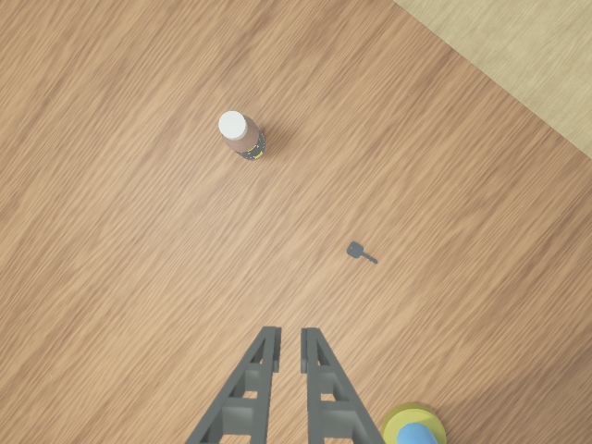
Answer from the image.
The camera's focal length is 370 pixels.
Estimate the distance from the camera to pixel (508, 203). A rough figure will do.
0.53 m.
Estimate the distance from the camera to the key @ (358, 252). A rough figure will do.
0.54 m.
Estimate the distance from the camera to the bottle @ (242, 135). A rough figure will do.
0.41 m.
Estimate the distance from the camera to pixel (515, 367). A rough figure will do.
0.54 m.
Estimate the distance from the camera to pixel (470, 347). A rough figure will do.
0.54 m.
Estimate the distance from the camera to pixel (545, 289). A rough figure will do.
0.53 m.
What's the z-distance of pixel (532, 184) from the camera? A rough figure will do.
0.53 m.
